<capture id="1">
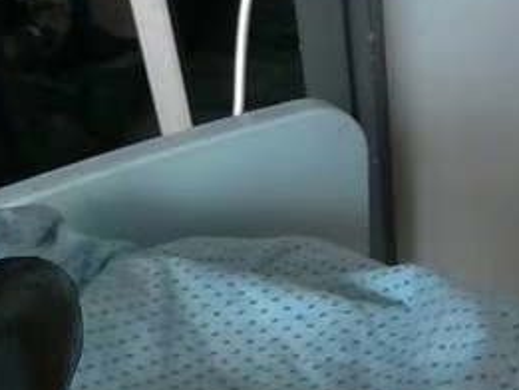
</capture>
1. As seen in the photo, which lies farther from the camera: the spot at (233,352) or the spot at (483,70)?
spot at (483,70)
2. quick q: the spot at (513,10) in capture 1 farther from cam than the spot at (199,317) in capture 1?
yep
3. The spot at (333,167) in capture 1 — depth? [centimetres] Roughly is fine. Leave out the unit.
51
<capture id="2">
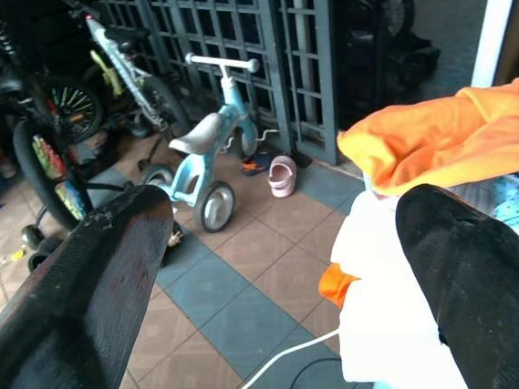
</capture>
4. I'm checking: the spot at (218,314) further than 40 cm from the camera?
yep
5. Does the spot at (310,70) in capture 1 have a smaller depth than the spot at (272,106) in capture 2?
yep
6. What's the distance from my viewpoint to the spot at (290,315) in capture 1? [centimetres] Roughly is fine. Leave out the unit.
32
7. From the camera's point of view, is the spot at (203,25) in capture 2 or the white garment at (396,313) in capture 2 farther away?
spot at (203,25) in capture 2
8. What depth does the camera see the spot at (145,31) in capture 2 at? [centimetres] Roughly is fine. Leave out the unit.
136
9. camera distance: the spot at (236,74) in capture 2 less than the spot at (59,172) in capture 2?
nope
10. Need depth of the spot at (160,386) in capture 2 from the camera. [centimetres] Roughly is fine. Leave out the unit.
91
